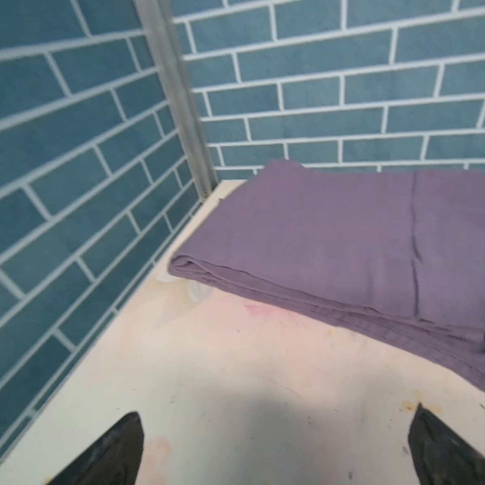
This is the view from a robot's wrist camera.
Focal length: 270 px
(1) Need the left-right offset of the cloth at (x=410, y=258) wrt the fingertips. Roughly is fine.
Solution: right by 0.13 m
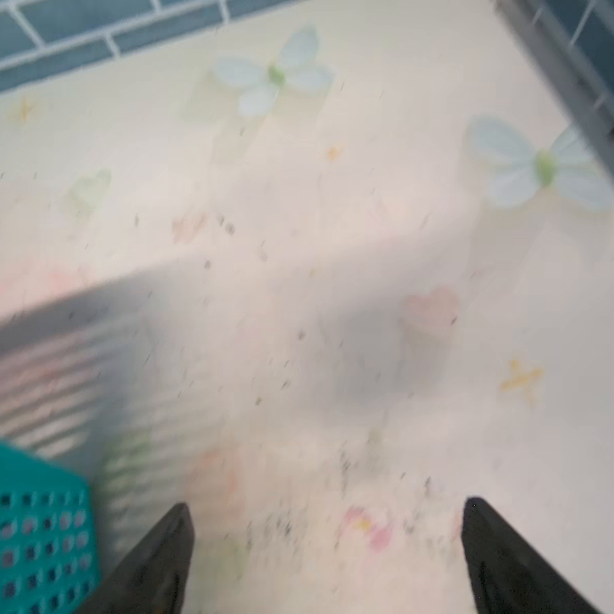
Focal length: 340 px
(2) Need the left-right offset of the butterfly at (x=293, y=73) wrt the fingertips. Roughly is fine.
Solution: left by 0.03 m
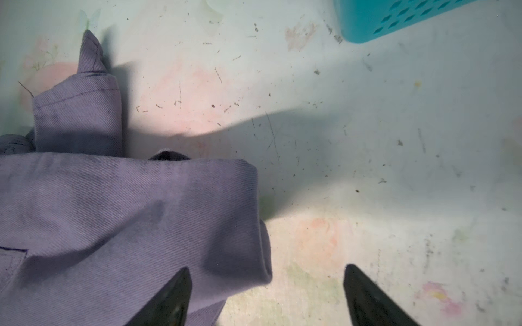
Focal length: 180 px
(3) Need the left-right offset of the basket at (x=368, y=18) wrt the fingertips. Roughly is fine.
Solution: right by 0.07 m
